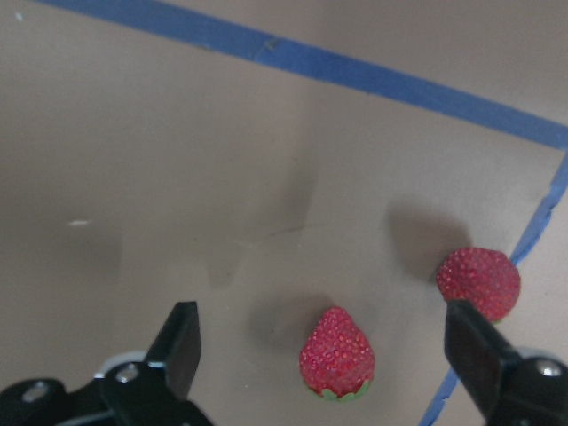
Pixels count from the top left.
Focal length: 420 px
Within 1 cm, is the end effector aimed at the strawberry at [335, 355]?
no
